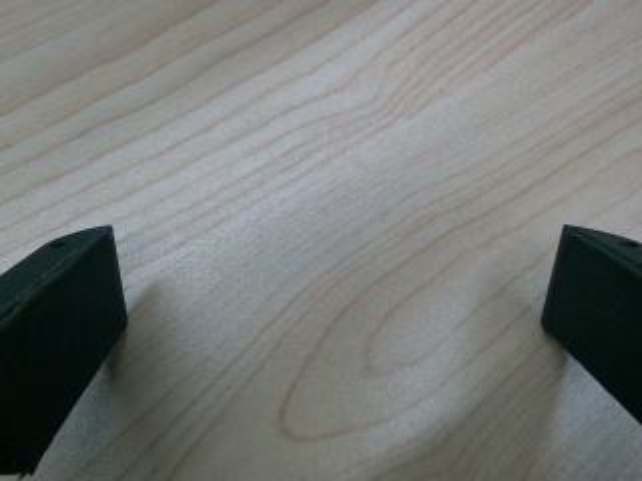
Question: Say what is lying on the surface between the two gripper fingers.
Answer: Nothing, it is empty

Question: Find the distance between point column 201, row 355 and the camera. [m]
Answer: 0.071m

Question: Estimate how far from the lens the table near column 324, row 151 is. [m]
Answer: 0.089m

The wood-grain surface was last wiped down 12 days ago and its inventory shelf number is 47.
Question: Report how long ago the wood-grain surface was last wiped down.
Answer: 12 days ago

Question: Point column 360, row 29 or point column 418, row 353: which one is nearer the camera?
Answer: point column 418, row 353

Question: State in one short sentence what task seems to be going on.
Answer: No clear task is visible; the open gripper is just over a bare surface.

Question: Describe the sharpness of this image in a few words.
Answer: Slightly soft and grainy

